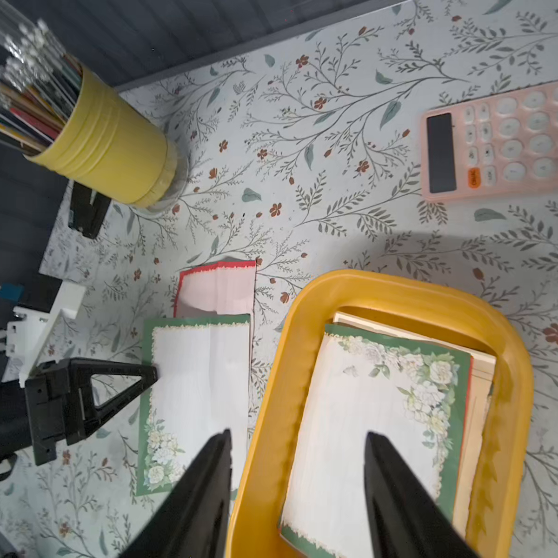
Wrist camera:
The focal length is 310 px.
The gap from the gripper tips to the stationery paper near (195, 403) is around 297 mm.
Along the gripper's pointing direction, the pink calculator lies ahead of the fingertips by 209 mm.
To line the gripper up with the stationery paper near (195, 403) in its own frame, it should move 122 mm left and 191 mm down.
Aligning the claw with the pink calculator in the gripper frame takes 191 mm right and 67 mm up.
